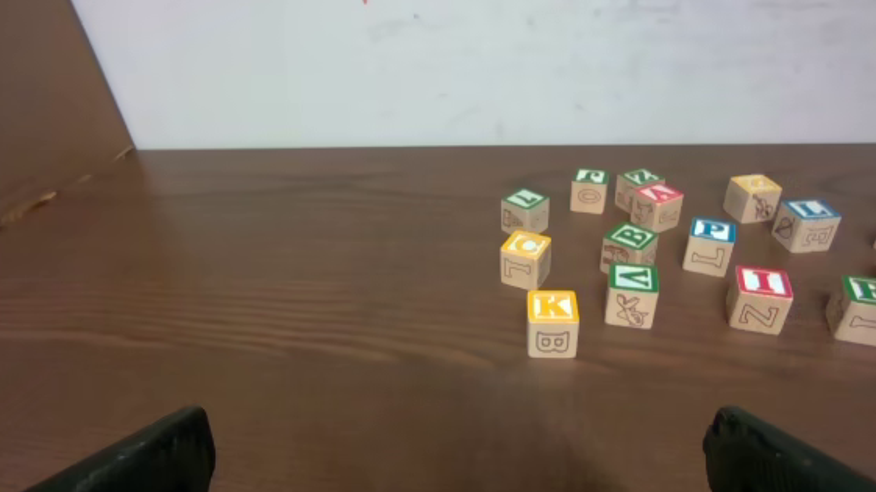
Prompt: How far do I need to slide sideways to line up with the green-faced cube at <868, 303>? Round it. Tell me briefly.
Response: 24 cm right, approximately.

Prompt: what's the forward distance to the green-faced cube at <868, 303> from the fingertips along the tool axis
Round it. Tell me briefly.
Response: 18 cm or so.

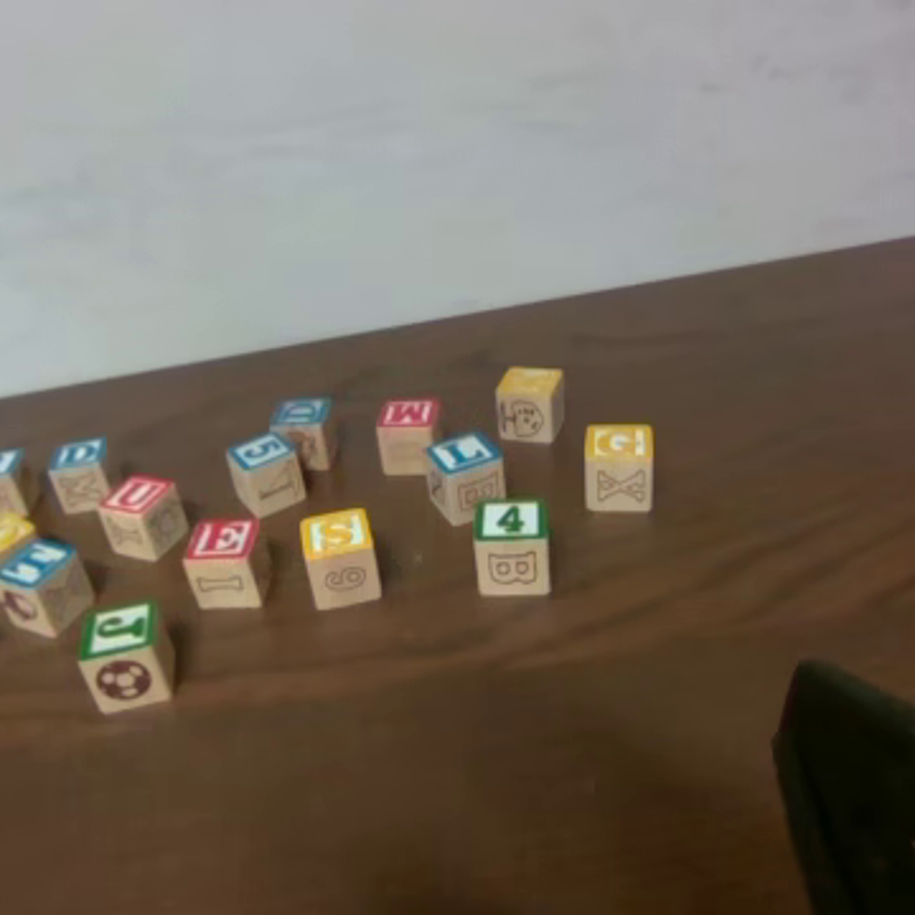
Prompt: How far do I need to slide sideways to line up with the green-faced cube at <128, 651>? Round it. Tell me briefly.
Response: 8 cm left, approximately.

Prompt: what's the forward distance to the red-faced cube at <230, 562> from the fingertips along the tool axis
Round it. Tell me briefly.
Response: 24 cm or so.

